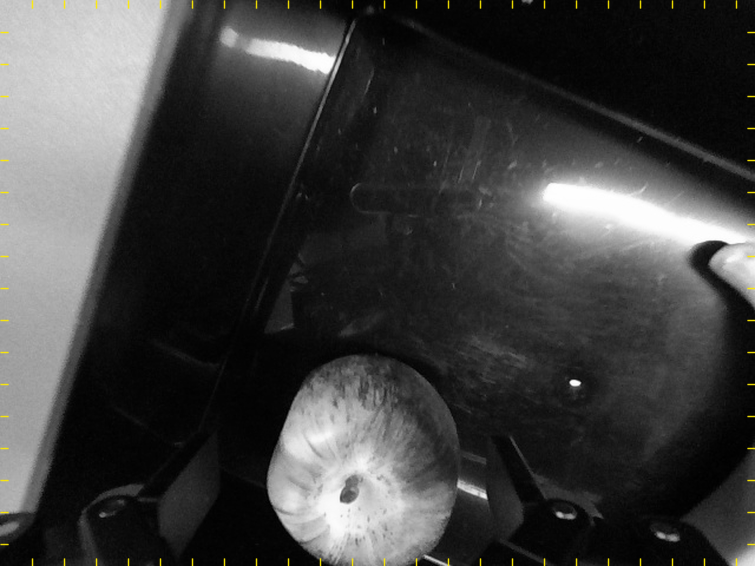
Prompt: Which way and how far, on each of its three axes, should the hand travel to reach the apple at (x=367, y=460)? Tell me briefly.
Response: 0.6 centimetres right, 0.9 centimetres up and 1.8 centimetres back, relative to the hand.

